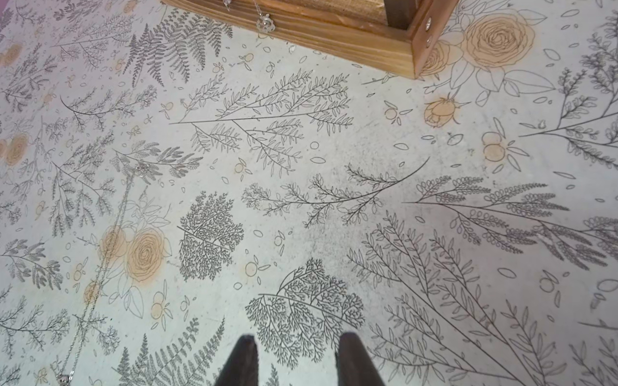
[INFO] farther-by point (143, 17) vs point (208, 305) (cm): 12.6
[INFO] point (310, 221) distance from lens (cm): 21.7
[INFO] point (75, 345) camera range (cm): 25.8
